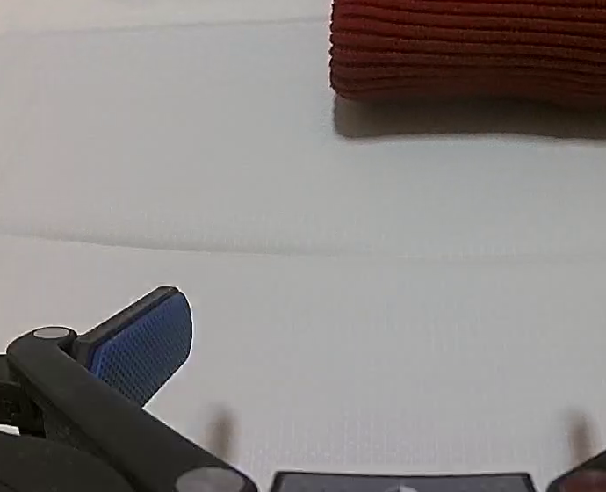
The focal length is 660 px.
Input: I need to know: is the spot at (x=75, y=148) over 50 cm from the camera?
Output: no
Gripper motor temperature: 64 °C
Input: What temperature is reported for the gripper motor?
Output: 64 °C
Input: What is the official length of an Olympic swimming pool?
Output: 50 metres
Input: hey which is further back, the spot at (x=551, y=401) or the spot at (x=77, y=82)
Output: the spot at (x=77, y=82)
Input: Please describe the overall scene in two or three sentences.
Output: A dark red, ribbed object lies on a pale, whitish surface and extends beyond the right side of the view. Parts of a black robotic gripper, including a finger with a textured pad, are visible along the lower edge. The surface is otherwise largely empty, with a few faint crease-like lines running across it.
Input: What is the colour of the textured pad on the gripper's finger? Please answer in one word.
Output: Blue
